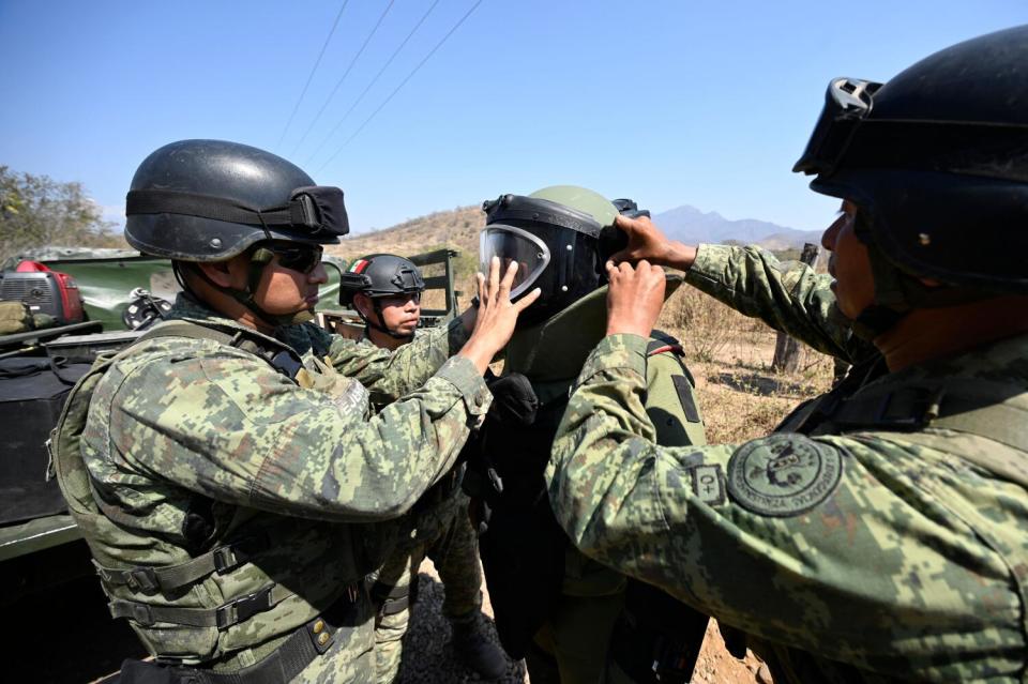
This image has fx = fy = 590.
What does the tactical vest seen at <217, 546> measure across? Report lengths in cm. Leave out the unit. 44.3
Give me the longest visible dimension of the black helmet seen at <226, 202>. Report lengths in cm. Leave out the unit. 29.6
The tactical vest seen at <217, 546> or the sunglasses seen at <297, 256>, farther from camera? sunglasses
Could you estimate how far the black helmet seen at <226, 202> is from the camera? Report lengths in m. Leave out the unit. 0.797
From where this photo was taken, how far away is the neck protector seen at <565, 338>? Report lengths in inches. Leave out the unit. 33.1
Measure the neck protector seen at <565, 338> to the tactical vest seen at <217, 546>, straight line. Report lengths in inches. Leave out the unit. 20.4
